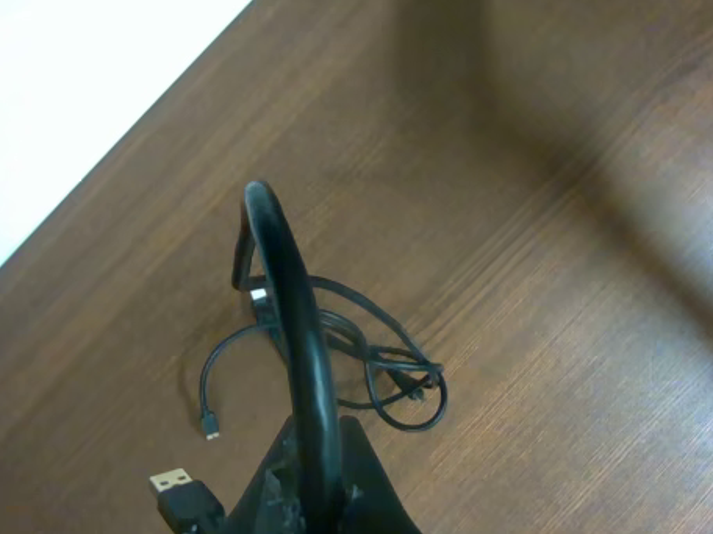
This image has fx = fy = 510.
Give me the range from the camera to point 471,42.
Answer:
about 534 mm
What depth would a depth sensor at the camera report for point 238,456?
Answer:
about 482 mm
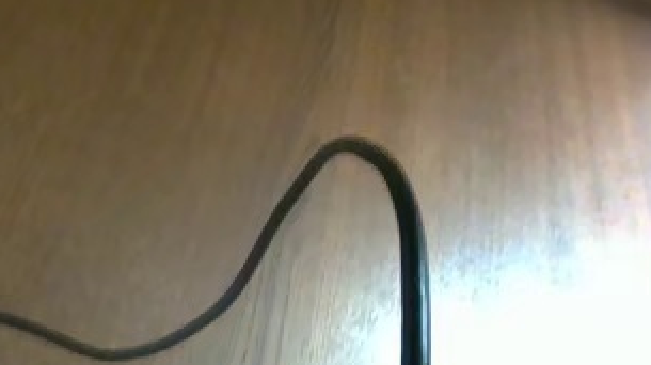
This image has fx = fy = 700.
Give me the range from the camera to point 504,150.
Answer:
about 590 mm
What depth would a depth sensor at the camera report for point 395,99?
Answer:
about 568 mm
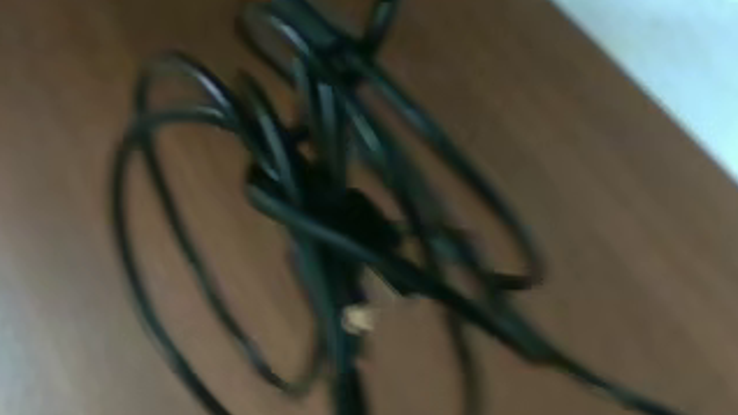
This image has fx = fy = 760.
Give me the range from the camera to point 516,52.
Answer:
about 787 mm
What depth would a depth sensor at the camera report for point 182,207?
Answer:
about 667 mm
